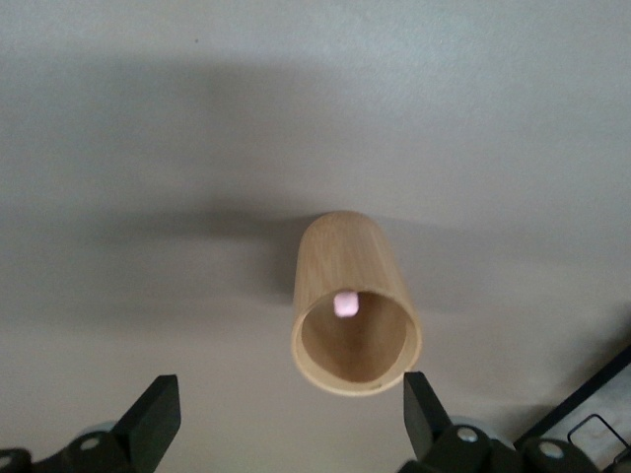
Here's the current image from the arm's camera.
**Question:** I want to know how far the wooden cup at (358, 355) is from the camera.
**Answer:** around 27.3cm

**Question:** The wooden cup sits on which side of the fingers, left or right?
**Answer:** right

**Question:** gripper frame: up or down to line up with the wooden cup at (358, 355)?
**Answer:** down

